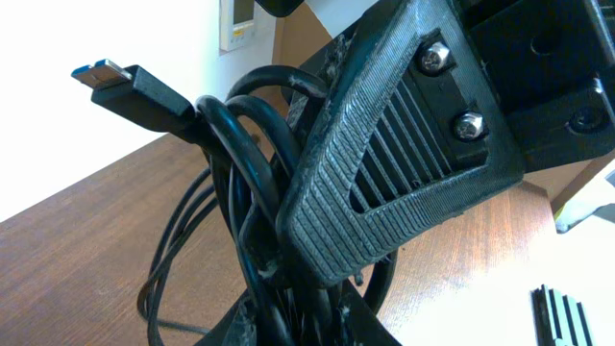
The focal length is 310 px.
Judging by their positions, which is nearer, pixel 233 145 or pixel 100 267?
pixel 233 145

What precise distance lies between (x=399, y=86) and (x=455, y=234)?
57.1 centimetres

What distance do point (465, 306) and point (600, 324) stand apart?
0.726 ft

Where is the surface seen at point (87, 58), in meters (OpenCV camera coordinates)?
(-0.323, -0.169, 0.453)

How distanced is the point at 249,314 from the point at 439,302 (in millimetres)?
475

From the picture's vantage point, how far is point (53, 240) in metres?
0.426

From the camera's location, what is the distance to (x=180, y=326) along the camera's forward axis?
14.62 inches

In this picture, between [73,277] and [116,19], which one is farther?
[116,19]

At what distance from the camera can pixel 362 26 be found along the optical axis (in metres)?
0.082

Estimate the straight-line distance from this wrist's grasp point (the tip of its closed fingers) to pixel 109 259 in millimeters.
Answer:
430

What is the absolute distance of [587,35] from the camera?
82mm

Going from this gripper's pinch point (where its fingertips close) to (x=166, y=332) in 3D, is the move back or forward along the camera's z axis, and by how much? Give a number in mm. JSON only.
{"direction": "forward", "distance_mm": 270}

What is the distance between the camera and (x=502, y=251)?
56.5 centimetres

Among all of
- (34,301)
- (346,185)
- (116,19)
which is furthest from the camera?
(116,19)

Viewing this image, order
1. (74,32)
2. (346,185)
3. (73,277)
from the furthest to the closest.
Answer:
(74,32), (73,277), (346,185)

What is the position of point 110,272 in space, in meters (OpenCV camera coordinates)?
(-0.261, 0.130, 0.407)

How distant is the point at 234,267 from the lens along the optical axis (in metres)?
0.446

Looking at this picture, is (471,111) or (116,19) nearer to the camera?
(471,111)

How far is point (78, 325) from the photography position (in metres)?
0.354

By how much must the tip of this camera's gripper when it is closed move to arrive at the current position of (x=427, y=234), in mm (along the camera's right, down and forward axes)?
(218, 76, 471)

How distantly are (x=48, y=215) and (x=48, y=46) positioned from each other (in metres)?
0.238

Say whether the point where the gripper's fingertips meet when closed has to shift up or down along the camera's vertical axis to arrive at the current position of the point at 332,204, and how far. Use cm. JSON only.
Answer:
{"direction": "up", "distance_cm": 2.8}

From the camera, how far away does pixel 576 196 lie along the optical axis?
71.9 centimetres

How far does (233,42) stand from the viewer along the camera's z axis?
2.355 ft

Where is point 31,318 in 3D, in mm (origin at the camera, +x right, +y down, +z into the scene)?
(-314, 164, 351)

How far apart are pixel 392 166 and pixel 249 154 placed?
0.119 feet

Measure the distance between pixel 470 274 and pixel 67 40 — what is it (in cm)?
69.4
